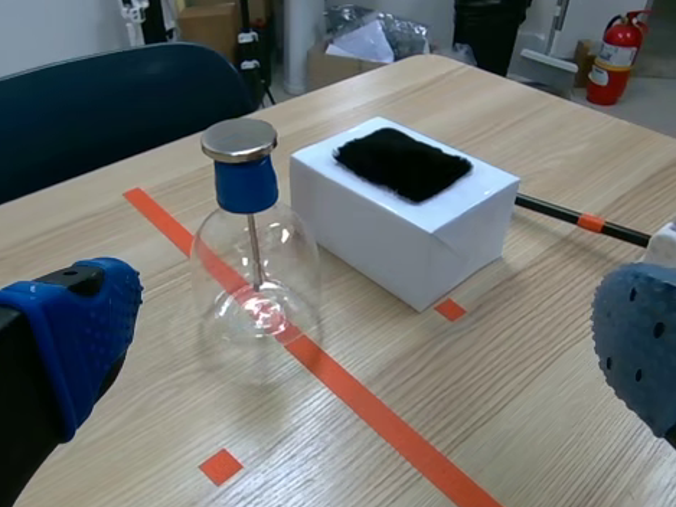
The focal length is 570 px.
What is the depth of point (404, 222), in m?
0.414
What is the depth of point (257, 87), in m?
2.222
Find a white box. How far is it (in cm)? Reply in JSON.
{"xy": [417, 251], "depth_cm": 41.8}
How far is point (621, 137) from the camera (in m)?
0.665
